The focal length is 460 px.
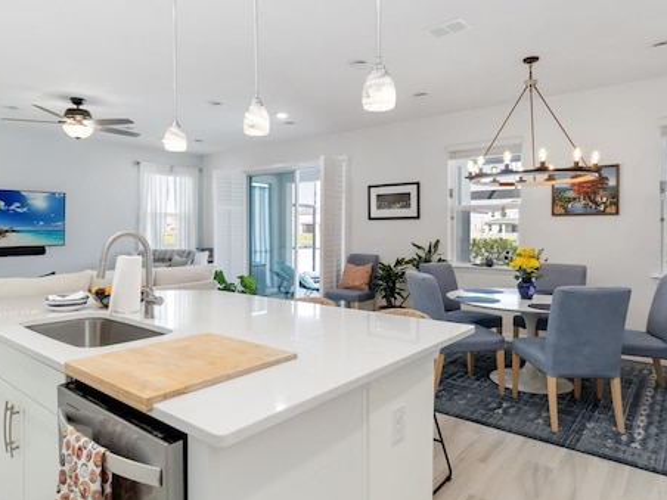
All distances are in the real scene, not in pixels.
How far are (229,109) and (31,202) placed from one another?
10.5ft

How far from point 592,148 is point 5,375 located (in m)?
5.12

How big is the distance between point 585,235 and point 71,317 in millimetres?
4676

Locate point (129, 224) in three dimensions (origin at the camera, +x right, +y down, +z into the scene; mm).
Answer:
(-3347, -403, 7427)

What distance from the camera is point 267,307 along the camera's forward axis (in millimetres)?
2359

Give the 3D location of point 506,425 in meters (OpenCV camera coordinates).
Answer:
(1.13, 1.15, 3.02)

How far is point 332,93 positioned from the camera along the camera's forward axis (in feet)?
15.7

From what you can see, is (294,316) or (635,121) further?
(635,121)

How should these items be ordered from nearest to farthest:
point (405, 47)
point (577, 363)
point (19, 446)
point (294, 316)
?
point (19, 446) → point (294, 316) → point (577, 363) → point (405, 47)

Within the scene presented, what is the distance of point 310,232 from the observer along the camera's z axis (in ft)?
25.1

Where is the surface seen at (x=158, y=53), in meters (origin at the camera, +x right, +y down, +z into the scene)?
(-1.40, -1.55, 3.67)

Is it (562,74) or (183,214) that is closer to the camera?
(562,74)

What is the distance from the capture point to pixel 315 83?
175 inches

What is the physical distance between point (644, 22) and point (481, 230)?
2709 millimetres

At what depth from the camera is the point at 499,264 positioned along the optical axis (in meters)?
5.47

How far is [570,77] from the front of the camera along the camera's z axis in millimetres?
4374

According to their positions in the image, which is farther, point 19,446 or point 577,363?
point 577,363

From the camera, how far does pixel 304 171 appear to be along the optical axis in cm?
760

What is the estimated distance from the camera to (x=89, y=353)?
140 centimetres

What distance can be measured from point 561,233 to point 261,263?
489 centimetres

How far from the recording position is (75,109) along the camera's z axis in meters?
4.52

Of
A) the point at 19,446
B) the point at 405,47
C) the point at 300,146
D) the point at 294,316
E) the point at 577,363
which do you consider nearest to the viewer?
the point at 19,446

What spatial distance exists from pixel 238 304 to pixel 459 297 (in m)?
2.19
